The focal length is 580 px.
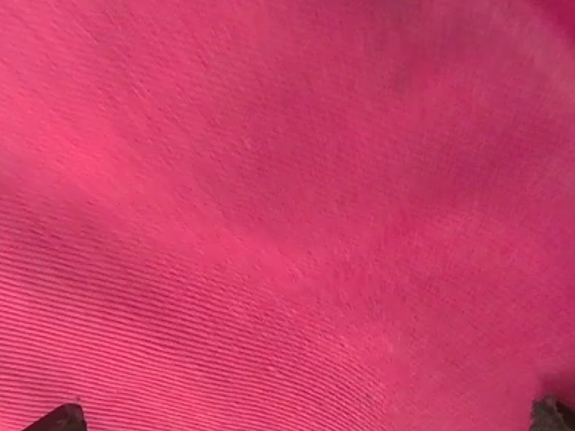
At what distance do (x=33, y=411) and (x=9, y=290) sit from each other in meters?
0.031

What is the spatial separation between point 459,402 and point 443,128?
54 mm

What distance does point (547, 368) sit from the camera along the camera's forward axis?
0.345 ft

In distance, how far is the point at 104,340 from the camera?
13.0cm

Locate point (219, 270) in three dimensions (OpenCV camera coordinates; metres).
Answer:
(-0.014, 0.012, 0.122)

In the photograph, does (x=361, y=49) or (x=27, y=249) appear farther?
(x=27, y=249)

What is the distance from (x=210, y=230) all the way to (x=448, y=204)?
0.157 ft

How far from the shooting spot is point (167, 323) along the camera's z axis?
0.128 meters

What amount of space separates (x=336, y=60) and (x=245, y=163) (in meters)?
0.026

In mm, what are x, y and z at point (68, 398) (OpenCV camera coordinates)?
(-52, 43, 136)

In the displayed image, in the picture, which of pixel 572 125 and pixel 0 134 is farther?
pixel 0 134

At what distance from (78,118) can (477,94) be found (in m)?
0.077

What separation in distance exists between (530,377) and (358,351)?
0.108 ft

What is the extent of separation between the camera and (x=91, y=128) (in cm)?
11.8

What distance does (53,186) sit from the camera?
0.126 meters

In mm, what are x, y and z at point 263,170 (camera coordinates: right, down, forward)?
(-5, -8, 109)

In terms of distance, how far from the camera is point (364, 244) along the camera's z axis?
0.109m

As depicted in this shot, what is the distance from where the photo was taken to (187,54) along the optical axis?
0.344ft

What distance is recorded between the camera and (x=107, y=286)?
0.418 ft

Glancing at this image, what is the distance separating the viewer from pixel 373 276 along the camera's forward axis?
11.1 centimetres
